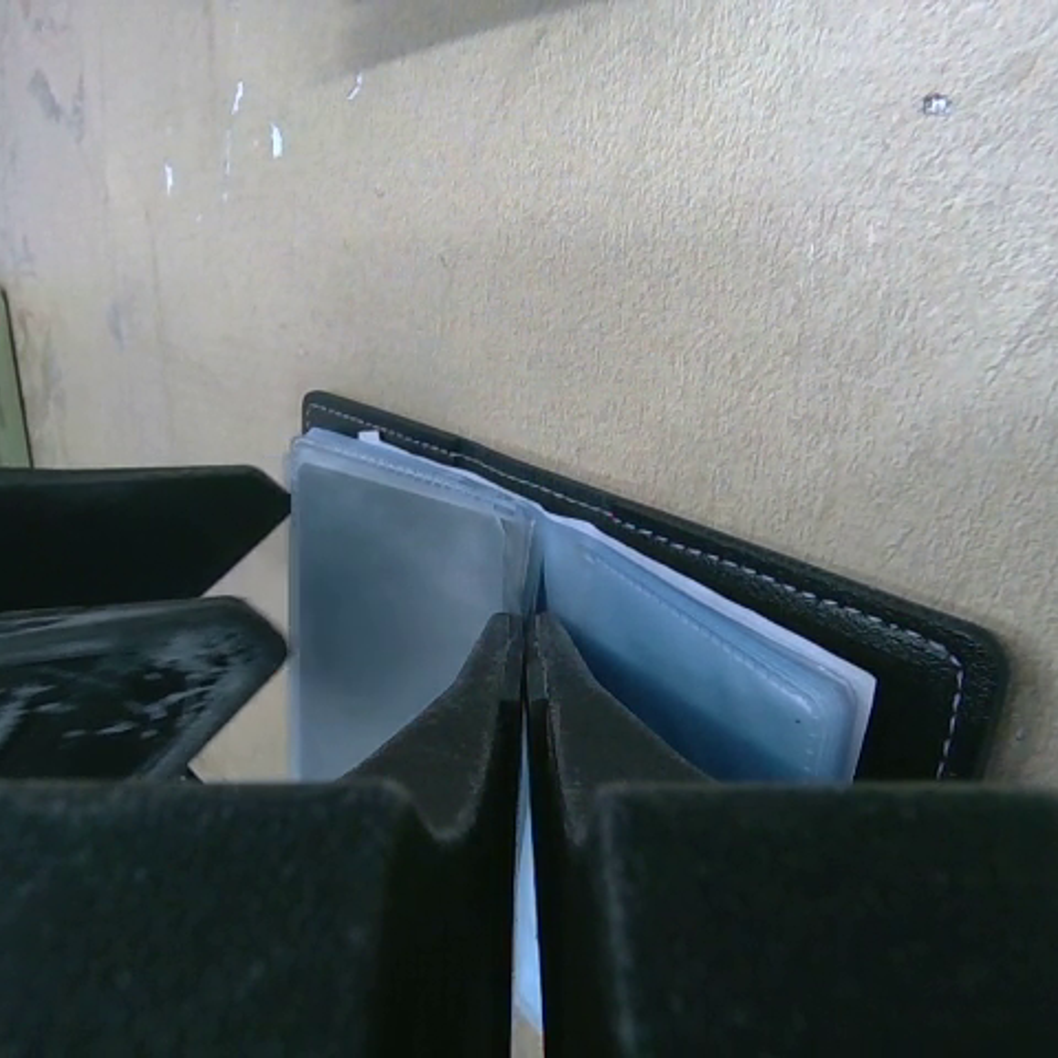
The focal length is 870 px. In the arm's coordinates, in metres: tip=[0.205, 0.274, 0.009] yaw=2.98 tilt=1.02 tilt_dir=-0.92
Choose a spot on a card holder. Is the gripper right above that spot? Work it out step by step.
Card holder: pixel (940, 666)
Where the gripper would land: (552, 624)
Error right in the picture: about 0.069 m
Error up in the picture: about 0.015 m, after correcting for the viewing angle (in raw pixels, the point is below the landing spot)
Picture right, in the arm's axes = (cos(yaw), sin(yaw)) = (cos(2.98), sin(2.98)) = (-0.987, 0.161)
Picture up, in the arm's axes = (-sin(yaw), cos(yaw)) = (-0.161, -0.987)
Move = error right * picture right + error up * picture up = 0.069 * (-0.987, 0.161) + 0.015 * (-0.161, -0.987) = (-0.071, -0.004) m
New position = tip + move = (0.205, 0.274) + (-0.071, -0.004) = (0.134, 0.270) m
Distance to move = sqrt((-0.071)^2 + (-0.004)^2) = 0.071 m
Lined up (within 0.02 m)? 0.071 >= 0.02, so no
